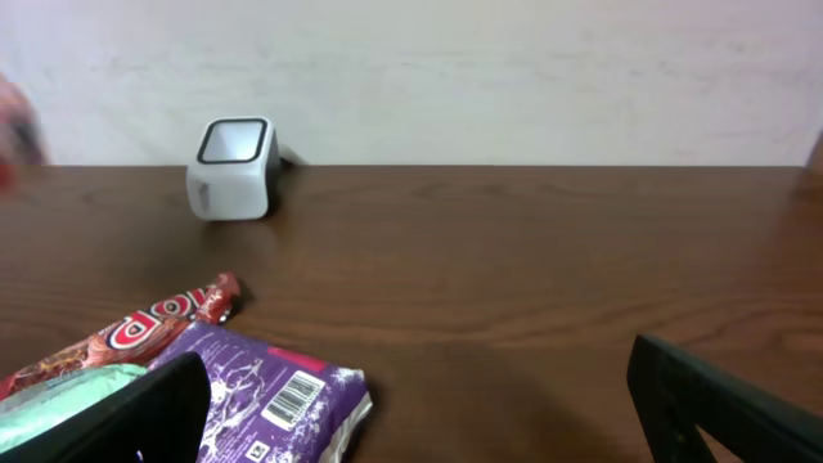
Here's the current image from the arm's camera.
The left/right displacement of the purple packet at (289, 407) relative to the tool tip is 5.8 cm left.
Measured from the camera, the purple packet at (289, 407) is 20.5 cm away.
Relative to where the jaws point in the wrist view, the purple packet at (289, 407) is 9.3 cm down.
